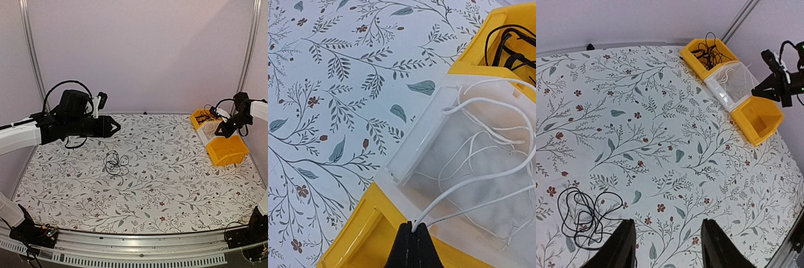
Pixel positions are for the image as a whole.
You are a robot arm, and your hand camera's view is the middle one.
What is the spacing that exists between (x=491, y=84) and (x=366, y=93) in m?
0.133

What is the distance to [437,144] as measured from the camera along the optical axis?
19.3 cm

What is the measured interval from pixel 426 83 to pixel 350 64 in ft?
0.307

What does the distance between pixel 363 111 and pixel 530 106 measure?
0.162 metres

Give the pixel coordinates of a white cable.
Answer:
[468,181]

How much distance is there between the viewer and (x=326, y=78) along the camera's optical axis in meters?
0.213

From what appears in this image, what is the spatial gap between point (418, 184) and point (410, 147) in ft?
0.168

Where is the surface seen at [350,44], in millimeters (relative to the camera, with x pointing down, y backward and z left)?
(-114, -219, 67)

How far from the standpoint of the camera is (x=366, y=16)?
224mm

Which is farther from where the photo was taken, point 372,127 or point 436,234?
point 372,127

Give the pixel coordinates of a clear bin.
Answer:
(410,151)

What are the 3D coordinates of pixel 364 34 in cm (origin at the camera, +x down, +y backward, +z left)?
(-12.8, -22.0, 4.9)

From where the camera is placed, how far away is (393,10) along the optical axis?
224mm

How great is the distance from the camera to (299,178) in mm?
198

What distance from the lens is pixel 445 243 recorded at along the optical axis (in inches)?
4.20

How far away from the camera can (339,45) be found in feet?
0.719

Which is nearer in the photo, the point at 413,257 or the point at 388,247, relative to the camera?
the point at 413,257

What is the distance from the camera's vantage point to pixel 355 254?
18.1 centimetres
